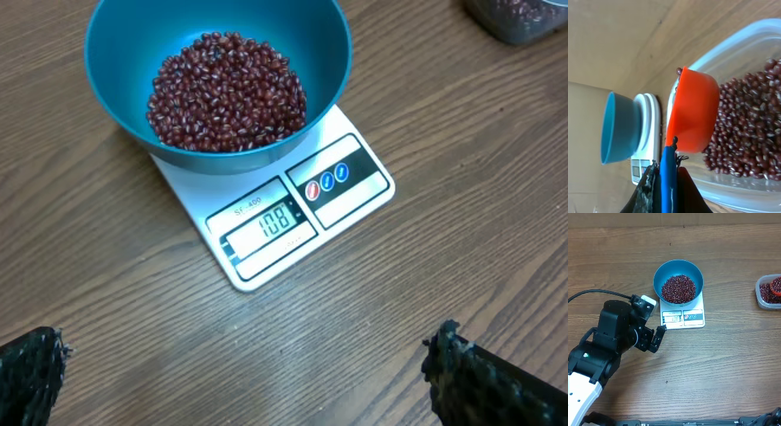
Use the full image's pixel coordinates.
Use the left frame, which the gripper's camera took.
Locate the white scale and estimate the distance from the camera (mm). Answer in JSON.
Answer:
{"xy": [345, 178], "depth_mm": 309}

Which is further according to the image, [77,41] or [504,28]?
[504,28]

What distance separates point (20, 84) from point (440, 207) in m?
0.386

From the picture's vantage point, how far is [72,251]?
11.13 inches

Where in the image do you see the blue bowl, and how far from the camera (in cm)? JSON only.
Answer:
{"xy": [119, 59], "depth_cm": 25.4}

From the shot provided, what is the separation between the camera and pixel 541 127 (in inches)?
14.55

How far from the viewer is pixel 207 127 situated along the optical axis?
26.8 cm

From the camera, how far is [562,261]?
325mm

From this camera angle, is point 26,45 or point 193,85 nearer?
point 193,85

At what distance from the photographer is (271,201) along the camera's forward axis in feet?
0.963

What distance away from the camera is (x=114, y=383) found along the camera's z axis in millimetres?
256

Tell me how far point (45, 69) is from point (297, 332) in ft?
1.064

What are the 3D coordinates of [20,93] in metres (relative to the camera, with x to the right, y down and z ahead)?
(-0.238, -0.109, 0.326)

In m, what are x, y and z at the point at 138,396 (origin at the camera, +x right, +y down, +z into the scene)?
(-0.100, 0.126, 0.255)

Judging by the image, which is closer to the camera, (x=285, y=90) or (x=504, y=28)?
(x=285, y=90)

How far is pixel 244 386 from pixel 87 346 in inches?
4.52

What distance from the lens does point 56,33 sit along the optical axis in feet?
1.157

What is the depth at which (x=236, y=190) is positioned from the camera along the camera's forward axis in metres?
0.291

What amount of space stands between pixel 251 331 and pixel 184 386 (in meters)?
0.059
